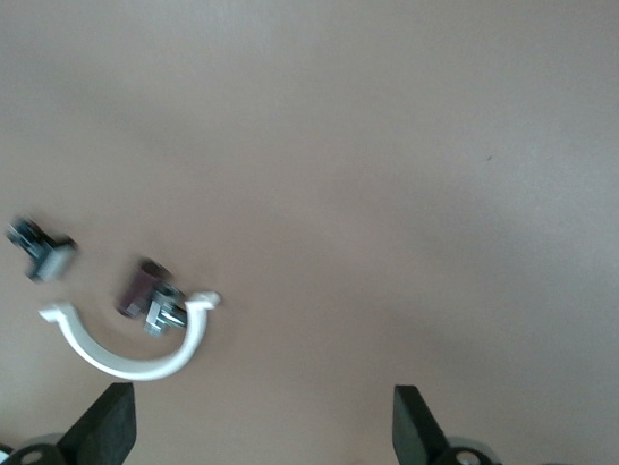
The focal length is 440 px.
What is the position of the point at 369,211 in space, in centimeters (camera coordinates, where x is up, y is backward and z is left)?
(2.0, -43.4, -5.8)

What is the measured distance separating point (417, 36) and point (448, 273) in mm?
224

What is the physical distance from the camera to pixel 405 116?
40.5 centimetres

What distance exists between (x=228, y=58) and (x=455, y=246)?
11.02 inches

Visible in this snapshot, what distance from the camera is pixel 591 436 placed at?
49.4 centimetres

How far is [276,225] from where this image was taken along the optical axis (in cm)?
44.3

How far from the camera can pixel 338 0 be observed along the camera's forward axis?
381mm

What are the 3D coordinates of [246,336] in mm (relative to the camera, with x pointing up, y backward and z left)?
(-115, -483, 70)

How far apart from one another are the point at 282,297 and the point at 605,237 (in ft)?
1.049

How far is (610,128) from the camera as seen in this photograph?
1.305 feet

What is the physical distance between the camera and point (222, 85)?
0.407m

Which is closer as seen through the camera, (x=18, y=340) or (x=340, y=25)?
(x=340, y=25)

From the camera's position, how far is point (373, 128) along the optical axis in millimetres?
410

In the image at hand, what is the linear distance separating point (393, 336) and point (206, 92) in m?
0.312

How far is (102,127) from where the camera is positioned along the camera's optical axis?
42.5cm

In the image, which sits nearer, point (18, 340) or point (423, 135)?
point (423, 135)

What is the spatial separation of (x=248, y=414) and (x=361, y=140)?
0.341 m

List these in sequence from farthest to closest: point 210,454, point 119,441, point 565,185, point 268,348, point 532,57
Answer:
point 210,454, point 268,348, point 565,185, point 532,57, point 119,441

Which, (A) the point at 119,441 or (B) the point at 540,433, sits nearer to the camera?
(A) the point at 119,441

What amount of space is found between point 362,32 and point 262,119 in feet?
0.381

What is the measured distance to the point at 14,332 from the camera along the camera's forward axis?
502 mm

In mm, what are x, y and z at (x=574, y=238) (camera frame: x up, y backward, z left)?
(-6, -429, -253)

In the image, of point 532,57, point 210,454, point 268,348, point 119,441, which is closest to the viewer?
point 119,441
